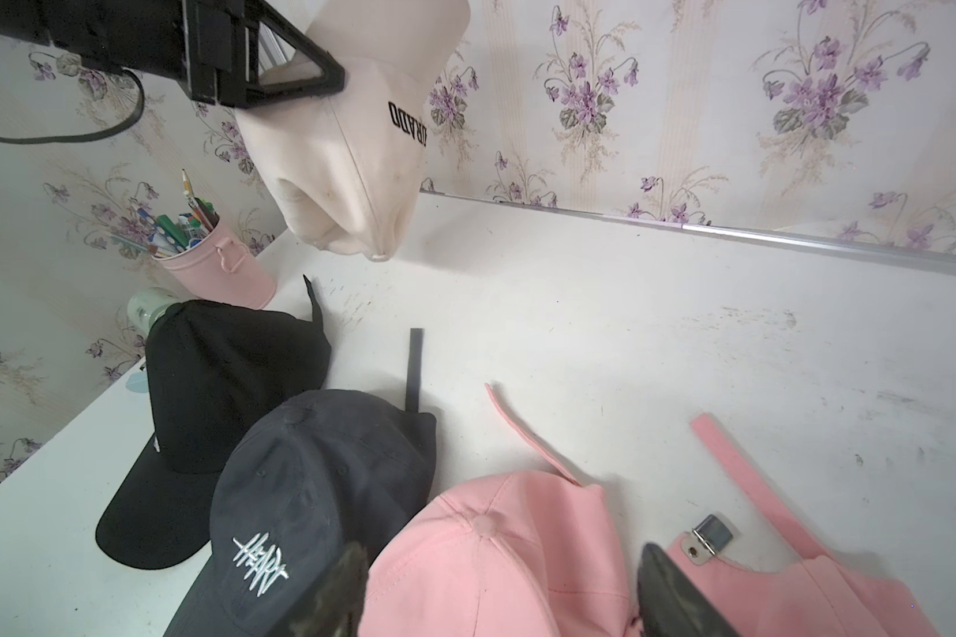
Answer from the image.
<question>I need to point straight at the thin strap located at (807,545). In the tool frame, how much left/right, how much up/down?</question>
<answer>Go 21.1cm right and 14.3cm down.</answer>
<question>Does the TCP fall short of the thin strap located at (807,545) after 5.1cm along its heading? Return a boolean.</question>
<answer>true</answer>
